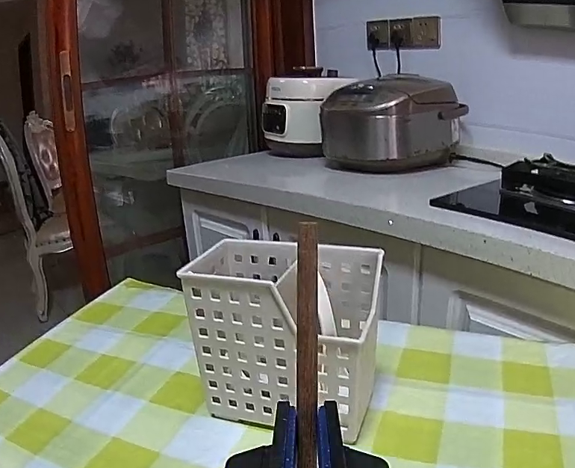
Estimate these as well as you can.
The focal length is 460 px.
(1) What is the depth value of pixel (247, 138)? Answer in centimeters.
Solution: 162 cm
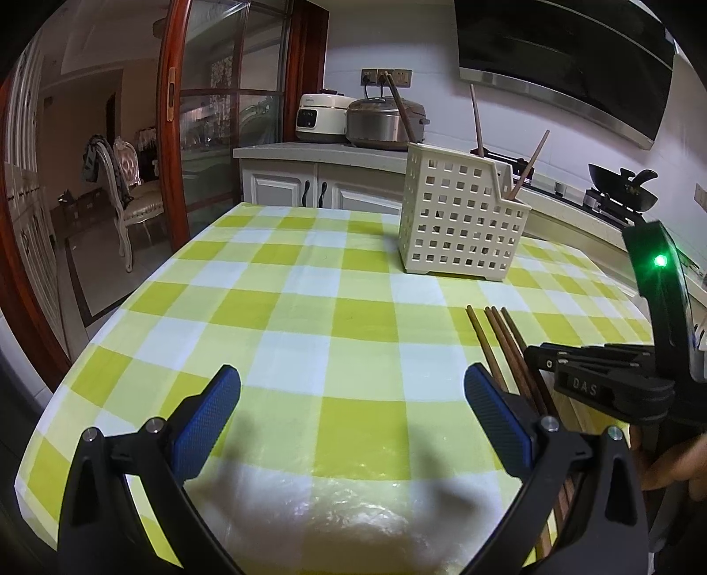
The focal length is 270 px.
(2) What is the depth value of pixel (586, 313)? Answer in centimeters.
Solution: 27 cm
